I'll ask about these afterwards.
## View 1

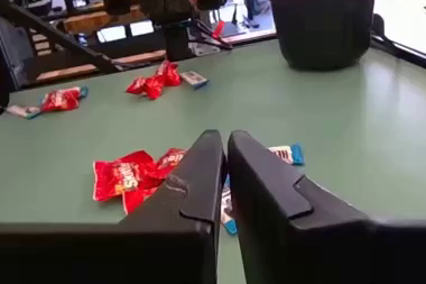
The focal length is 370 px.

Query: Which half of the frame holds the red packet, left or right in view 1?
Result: left
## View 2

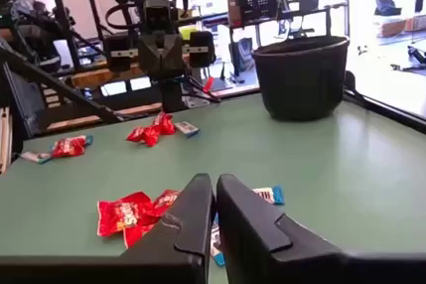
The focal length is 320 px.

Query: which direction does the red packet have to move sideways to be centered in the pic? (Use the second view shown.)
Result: right
